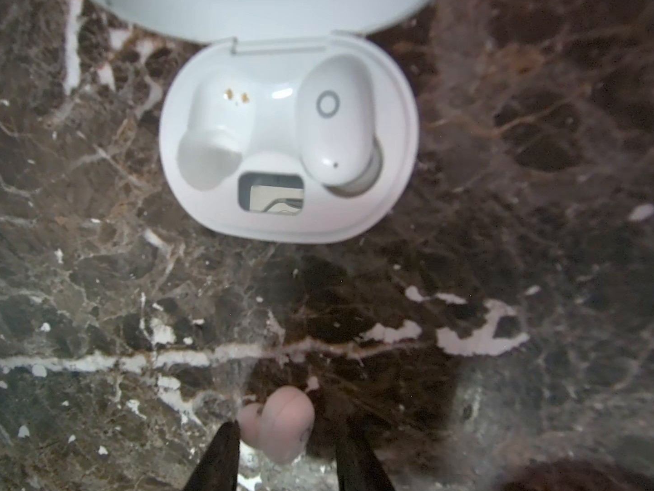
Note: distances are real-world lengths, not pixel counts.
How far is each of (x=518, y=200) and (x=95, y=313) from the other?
0.452 feet

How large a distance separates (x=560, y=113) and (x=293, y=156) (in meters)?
0.060

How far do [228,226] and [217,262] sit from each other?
0.082 feet

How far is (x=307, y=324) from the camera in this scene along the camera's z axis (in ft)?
0.302

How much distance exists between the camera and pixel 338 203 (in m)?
0.068

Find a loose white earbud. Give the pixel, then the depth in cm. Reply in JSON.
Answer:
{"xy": [277, 435], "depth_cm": 8.7}

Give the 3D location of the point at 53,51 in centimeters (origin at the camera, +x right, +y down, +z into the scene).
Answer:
(-8.8, -5.9, 9.0)

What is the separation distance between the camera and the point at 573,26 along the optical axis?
75 millimetres

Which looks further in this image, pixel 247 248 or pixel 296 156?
pixel 247 248

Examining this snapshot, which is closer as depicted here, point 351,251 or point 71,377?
point 351,251

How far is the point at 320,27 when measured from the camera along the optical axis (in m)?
0.063

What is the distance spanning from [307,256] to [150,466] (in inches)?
4.13

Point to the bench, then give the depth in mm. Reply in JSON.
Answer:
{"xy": [41, 310], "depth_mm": 106}

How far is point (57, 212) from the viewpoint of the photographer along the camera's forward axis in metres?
0.099

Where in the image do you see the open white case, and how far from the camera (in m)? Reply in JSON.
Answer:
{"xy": [277, 230], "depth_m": 0.071}

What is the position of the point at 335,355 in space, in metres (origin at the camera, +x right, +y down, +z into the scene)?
(0.002, 0.032, 0.092)

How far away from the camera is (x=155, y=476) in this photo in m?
0.110

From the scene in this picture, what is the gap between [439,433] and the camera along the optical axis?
0.300 ft

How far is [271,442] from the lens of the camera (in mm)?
87
